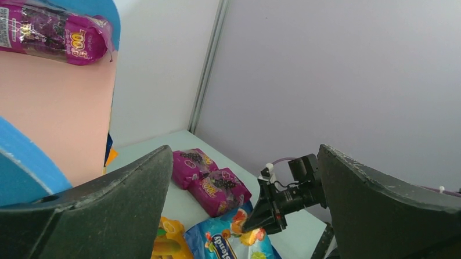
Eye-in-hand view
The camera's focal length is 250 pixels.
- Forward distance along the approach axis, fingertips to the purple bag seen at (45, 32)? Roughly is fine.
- 24 centimeters
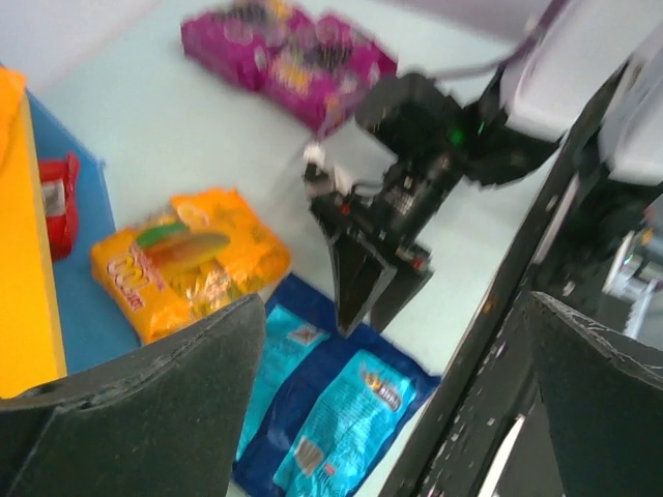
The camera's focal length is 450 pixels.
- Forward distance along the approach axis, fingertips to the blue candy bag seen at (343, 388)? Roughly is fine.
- 8 centimeters
